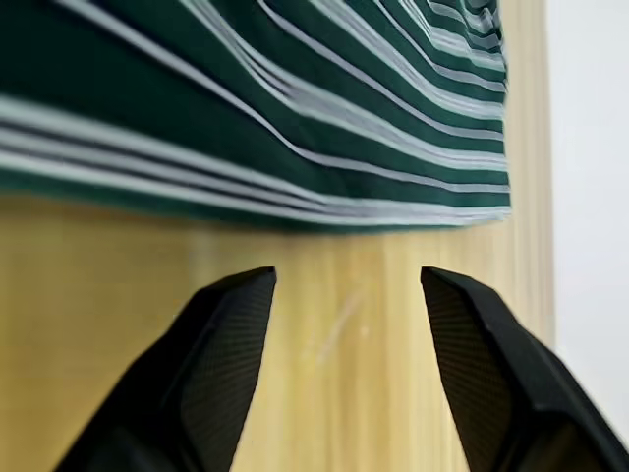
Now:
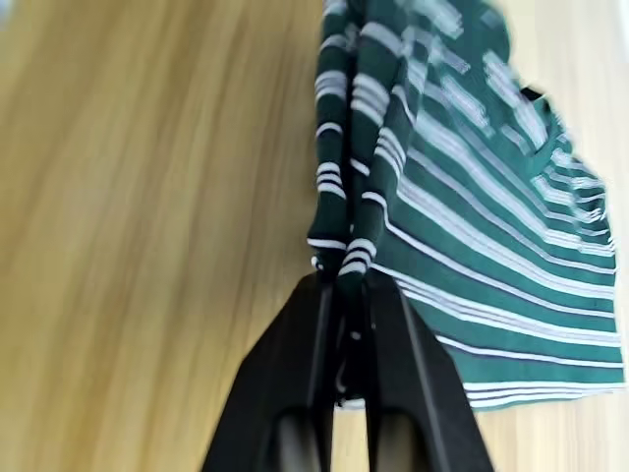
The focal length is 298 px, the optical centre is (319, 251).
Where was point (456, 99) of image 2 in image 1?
out of view
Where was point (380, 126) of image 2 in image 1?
out of view
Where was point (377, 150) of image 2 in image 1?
out of view
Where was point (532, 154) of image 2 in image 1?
out of view
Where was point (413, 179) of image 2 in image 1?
out of view
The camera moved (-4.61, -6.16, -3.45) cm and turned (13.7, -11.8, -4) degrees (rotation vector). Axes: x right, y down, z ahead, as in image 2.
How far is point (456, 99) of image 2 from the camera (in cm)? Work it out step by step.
In image 1: out of view, so can't triangulate
Depth by eye ≈ 15.9 cm
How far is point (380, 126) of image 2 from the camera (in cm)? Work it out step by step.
In image 1: out of view, so can't triangulate
Depth by eye ≈ 10.5 cm
